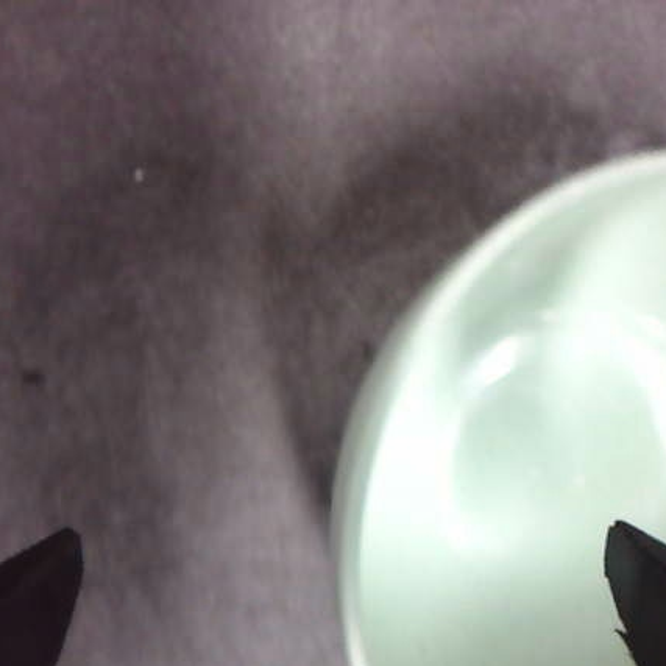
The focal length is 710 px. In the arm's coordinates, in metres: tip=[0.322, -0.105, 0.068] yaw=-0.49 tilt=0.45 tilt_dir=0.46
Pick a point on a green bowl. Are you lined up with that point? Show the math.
Green bowl: at (621, 357)
Where the gripper would land: (353, 545)
Gap right in the image ~ 0.081 m
Gap up in the image ~ 0.033 m
Image right, in the arm's axes = (cos(yaw), sin(yaw)) = (cos(-0.49), sin(-0.49)) = (0.882, -0.471)
Image up, in the arm's axes = (-sin(yaw), cos(yaw)) = (0.471, 0.882)
Move = gap right * image right + gap up * image up = 0.081 * (0.882, -0.471) + 0.033 * (0.471, 0.882) = (0.087, -0.009) m
Goal = tip + move = (0.322, -0.105) + (0.087, -0.009) = (0.409, -0.114) m
Length of the move = sqrt(0.087**2 + (-0.009)**2) = 0.087 m
Lined up (within 0.02 m)? 0.087 >= 0.02, so no
